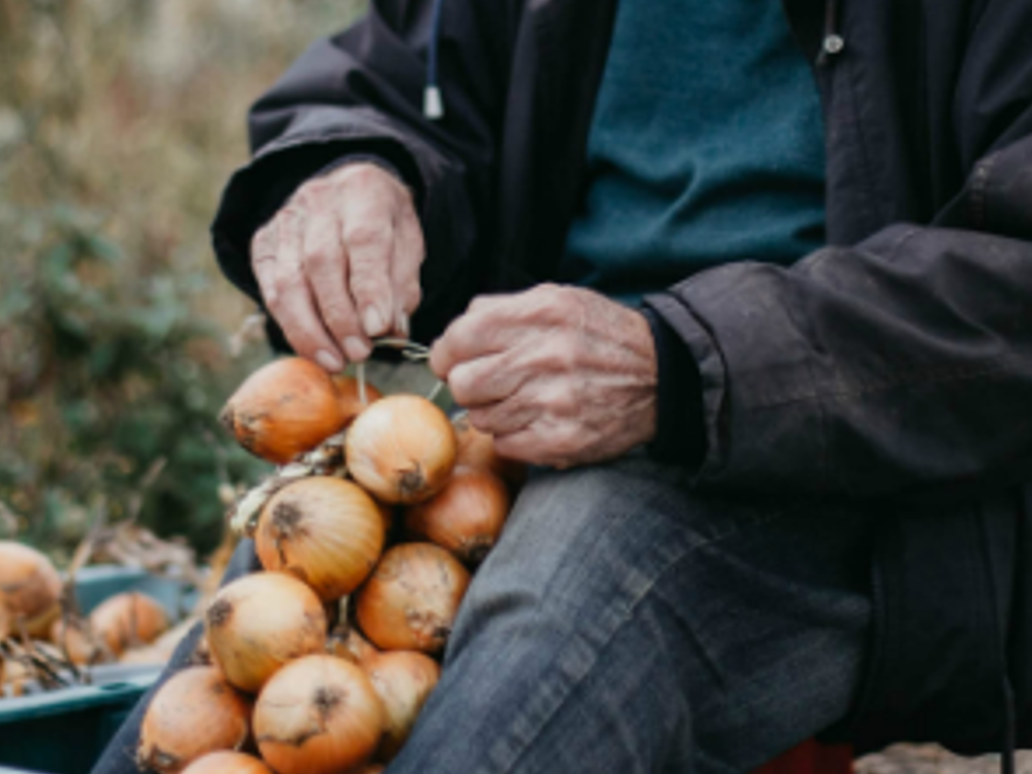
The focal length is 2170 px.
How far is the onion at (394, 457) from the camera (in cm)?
232.3
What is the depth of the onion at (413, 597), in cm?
229.7
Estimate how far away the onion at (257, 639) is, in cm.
224.2
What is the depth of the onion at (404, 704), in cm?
223.4
